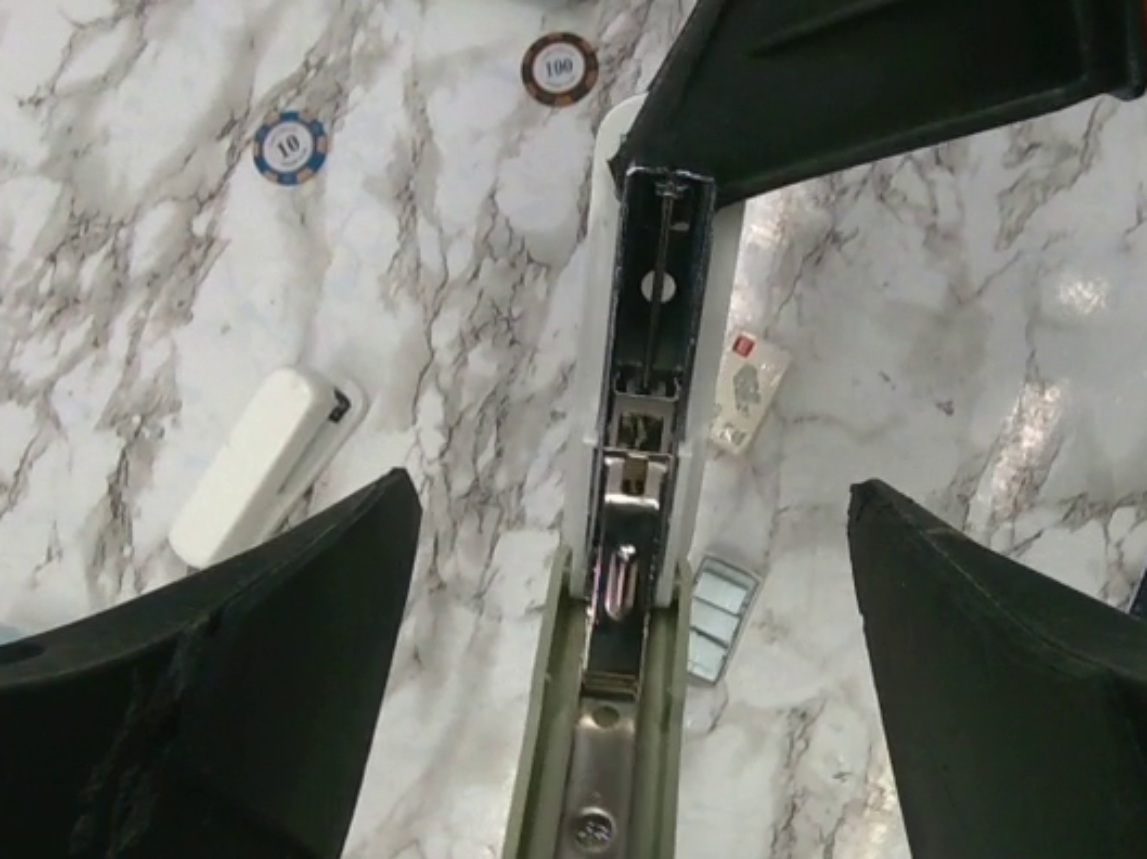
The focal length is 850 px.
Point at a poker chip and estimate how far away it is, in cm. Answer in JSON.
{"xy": [562, 61], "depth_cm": 43.2}
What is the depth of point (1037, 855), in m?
0.075
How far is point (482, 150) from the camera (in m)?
0.432
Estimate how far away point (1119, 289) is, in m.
0.394
